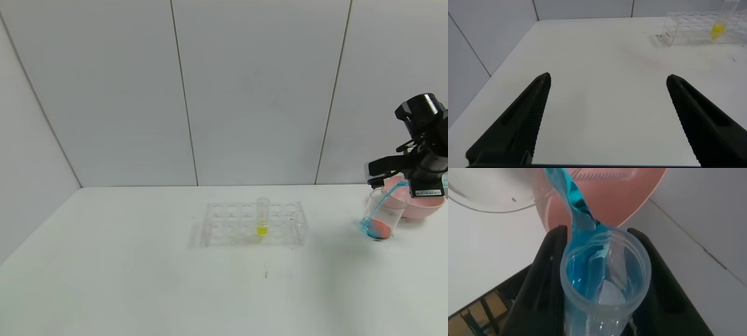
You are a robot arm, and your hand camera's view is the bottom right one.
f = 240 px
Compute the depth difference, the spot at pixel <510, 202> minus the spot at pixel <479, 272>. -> approx. -5.6 centimetres
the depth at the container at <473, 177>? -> approx. 20.1 centimetres
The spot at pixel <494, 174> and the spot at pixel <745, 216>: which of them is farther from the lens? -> the spot at pixel <745, 216>
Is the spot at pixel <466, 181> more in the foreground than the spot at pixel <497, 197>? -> yes
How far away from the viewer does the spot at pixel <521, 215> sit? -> approx. 27.9 centimetres
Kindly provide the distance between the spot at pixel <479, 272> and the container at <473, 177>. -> approx. 15.1 centimetres
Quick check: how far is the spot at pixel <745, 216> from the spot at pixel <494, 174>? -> approx. 28.5 centimetres
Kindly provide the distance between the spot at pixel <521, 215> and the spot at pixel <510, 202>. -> approx. 3.0 centimetres
